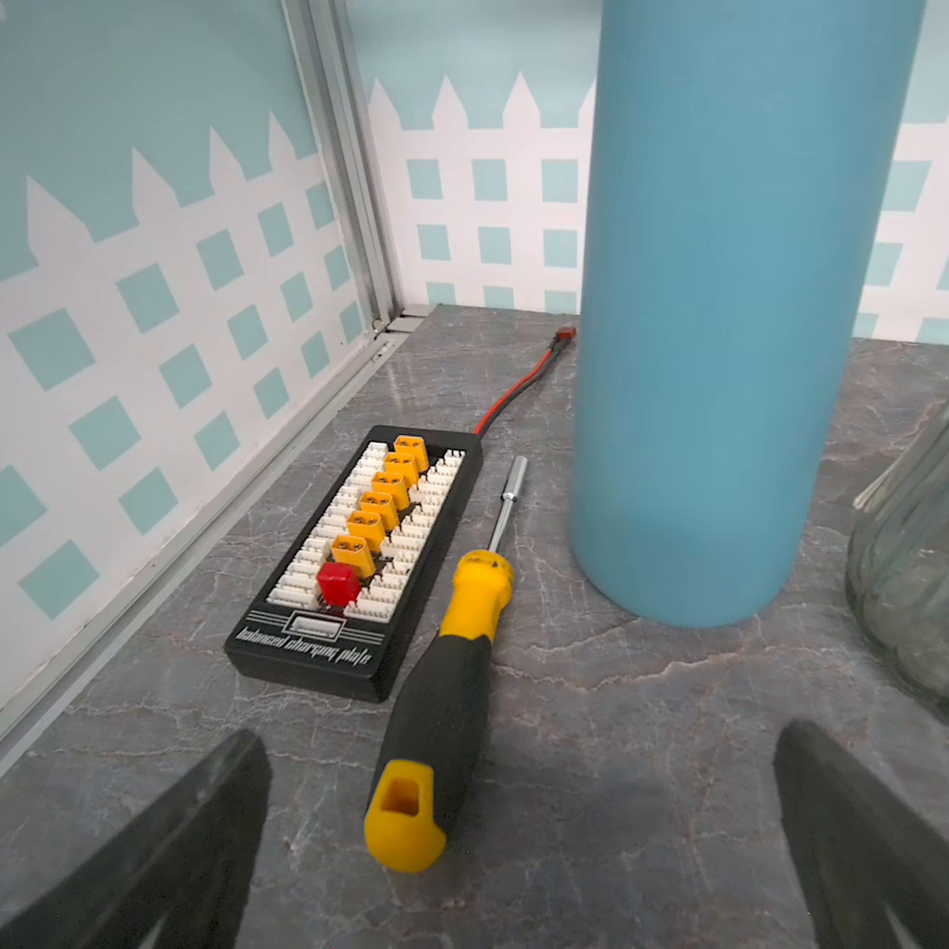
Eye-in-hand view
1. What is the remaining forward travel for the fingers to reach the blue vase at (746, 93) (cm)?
7.2 cm from the fingertips.
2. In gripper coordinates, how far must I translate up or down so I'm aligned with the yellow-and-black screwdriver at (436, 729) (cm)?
It's 5.9 cm down.
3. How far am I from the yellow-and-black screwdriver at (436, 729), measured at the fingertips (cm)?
The yellow-and-black screwdriver at (436, 729) is 8.3 cm away.
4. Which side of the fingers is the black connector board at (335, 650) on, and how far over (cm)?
Best guess: 7.1 cm left.
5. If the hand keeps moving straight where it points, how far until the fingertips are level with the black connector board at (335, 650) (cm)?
Looks like 8.8 cm.
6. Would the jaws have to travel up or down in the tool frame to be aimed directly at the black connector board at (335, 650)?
It's down in the gripper's frame.
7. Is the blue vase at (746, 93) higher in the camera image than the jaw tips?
Yes.
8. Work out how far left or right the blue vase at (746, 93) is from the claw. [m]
Around 0.048 m right.
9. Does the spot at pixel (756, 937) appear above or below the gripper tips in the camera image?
In the camera image, the spot at pixel (756, 937) is below the gripper tips.
